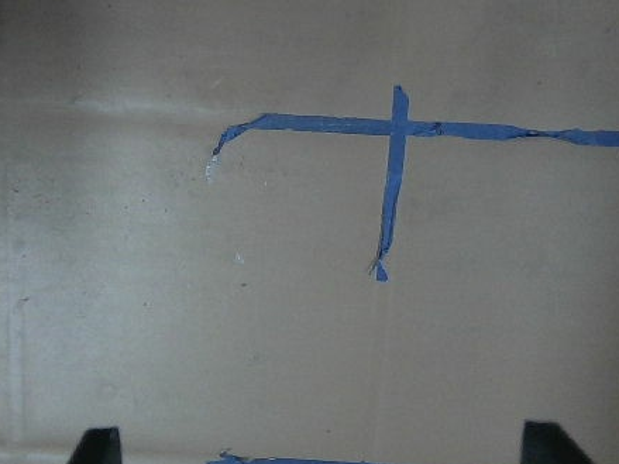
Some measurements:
Prompt: the depth at the spot at (418, 113)? Reply in plain English.
Response: The z-distance from the camera to the spot at (418, 113) is 420 millimeters.

Prompt: What's the z-distance of the spot at (303, 388) from the camera? Reply in plain English.
Response: The spot at (303, 388) is at a depth of 459 millimeters.

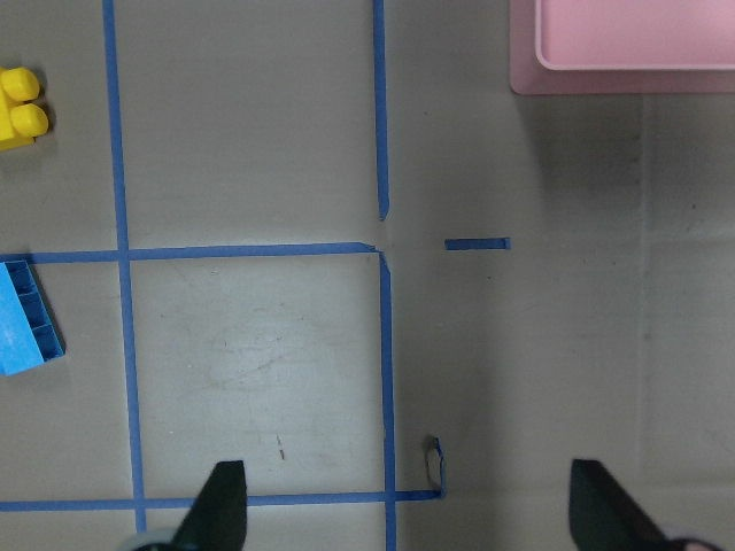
Prompt: the depth at the yellow block seen at (21, 109)? Reply in plain English.
Response: The z-distance from the camera to the yellow block seen at (21, 109) is 455 millimeters.

Prompt: What's the z-distance of the spot at (285, 234) from the camera? Reply in plain English.
Response: The spot at (285, 234) is at a depth of 489 millimeters.

